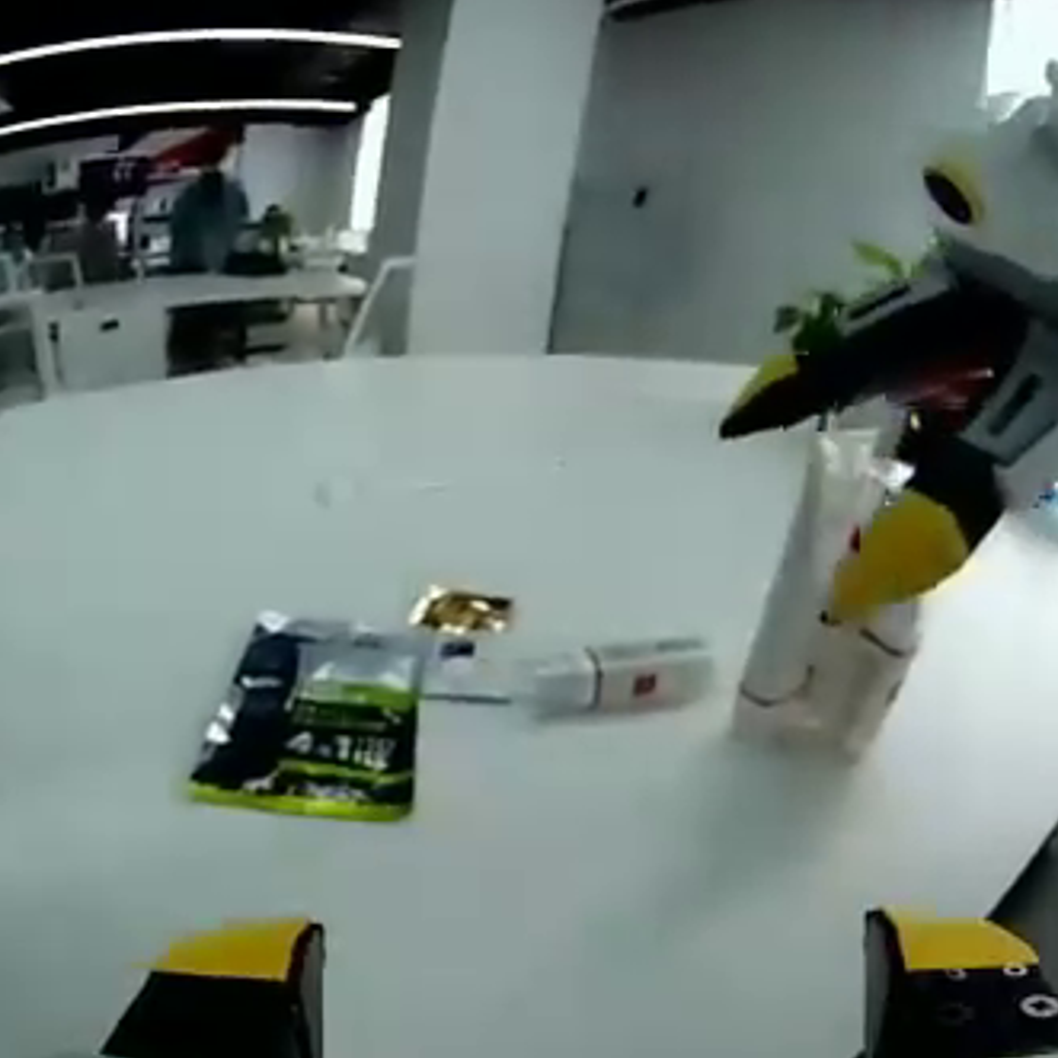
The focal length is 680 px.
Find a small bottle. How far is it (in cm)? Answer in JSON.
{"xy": [666, 672], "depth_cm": 40.1}
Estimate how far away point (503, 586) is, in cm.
50.0
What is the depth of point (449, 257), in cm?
261.5
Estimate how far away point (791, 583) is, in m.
0.33
